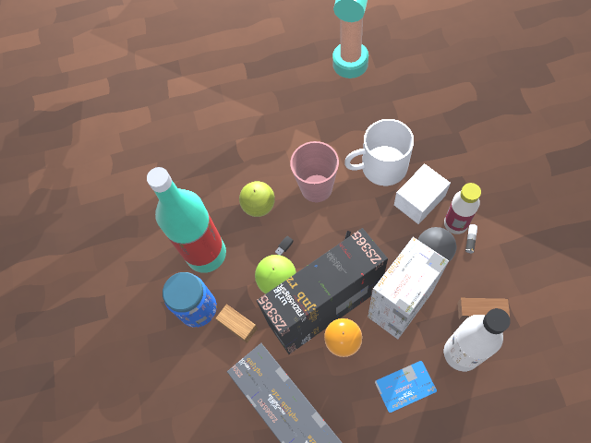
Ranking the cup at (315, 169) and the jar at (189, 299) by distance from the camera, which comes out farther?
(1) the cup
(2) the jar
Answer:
1
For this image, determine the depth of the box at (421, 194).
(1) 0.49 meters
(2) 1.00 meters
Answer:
2
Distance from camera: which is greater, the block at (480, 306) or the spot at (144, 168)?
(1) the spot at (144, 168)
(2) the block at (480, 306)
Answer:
1
